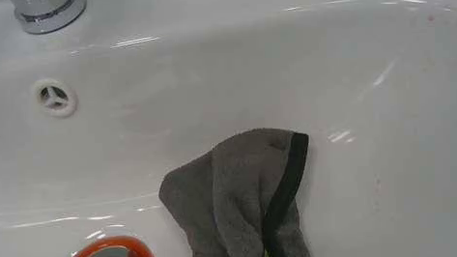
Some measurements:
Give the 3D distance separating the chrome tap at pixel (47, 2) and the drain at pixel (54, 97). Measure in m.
0.062 meters.

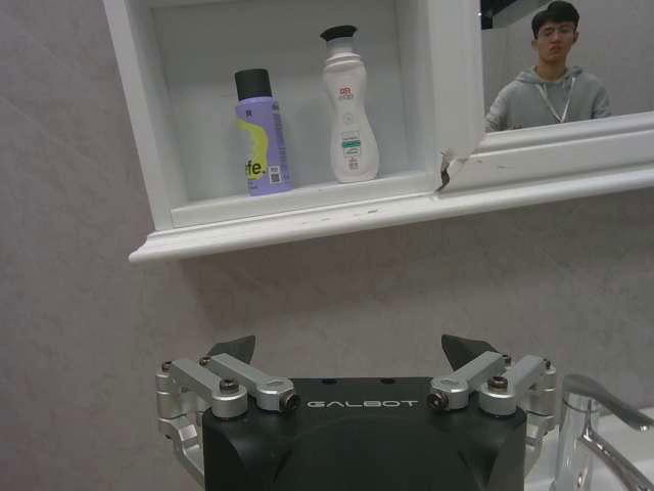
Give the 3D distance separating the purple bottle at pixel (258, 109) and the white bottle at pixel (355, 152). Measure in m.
0.104 meters.

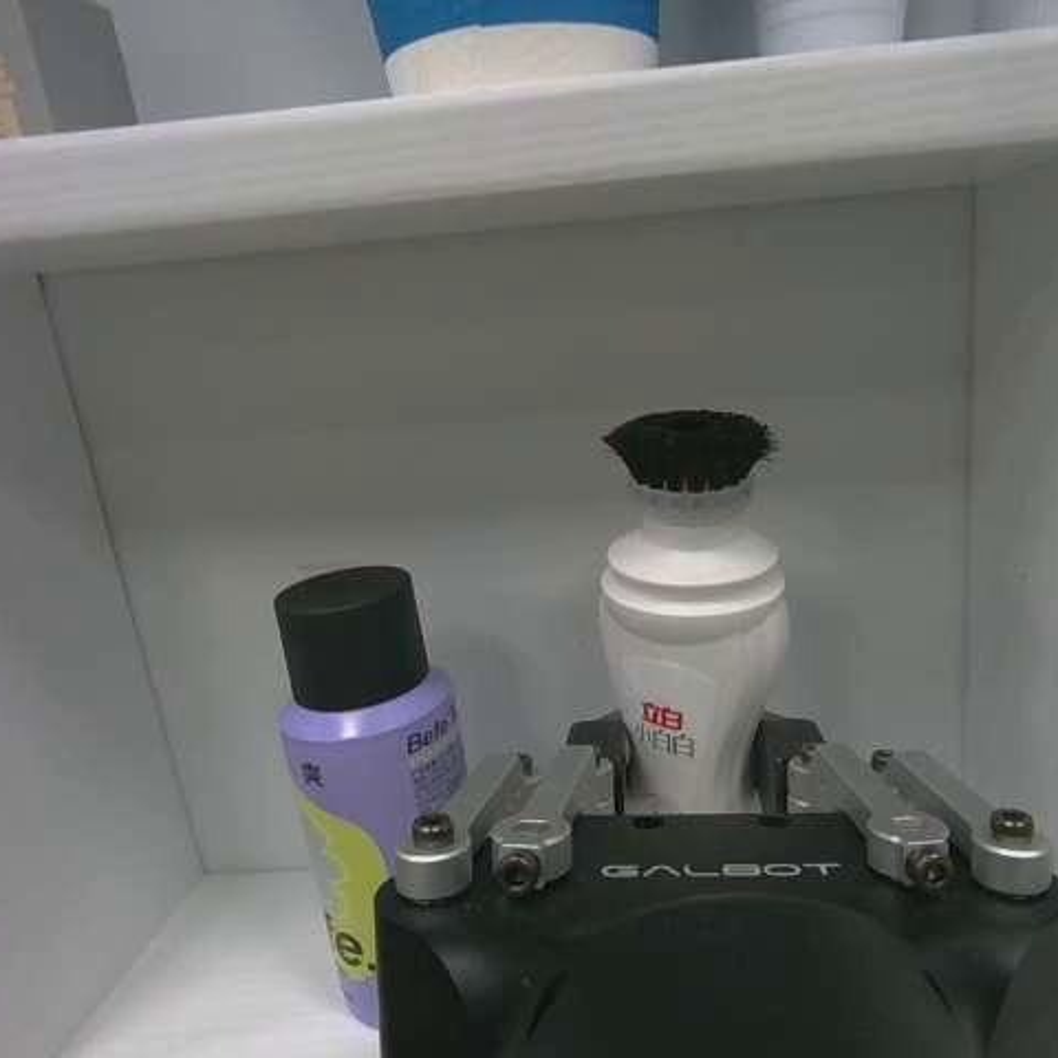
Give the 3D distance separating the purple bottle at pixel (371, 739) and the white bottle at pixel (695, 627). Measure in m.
0.083 meters.

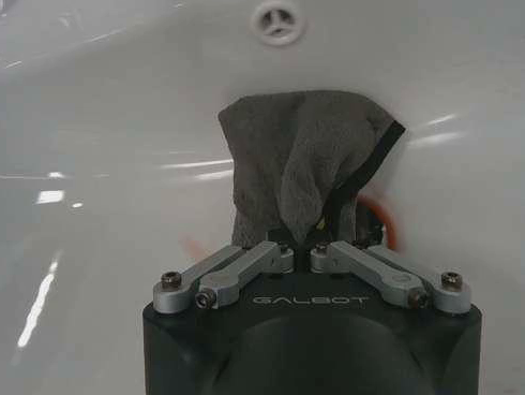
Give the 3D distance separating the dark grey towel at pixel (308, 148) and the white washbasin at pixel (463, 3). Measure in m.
0.103 meters.

